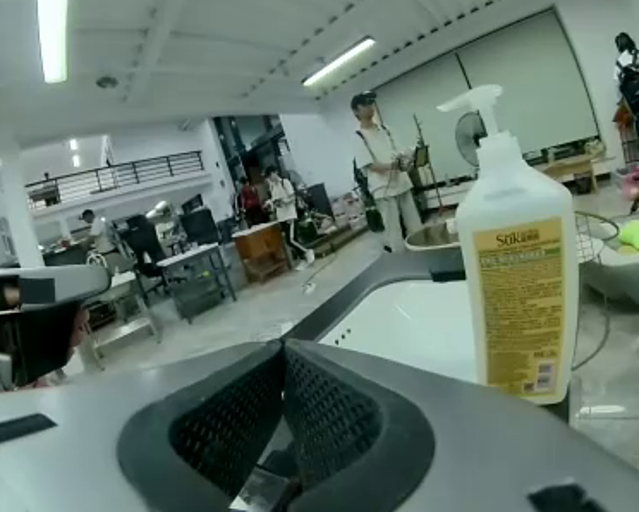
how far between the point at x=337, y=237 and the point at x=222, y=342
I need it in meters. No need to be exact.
2.6
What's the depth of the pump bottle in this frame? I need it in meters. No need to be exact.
0.2
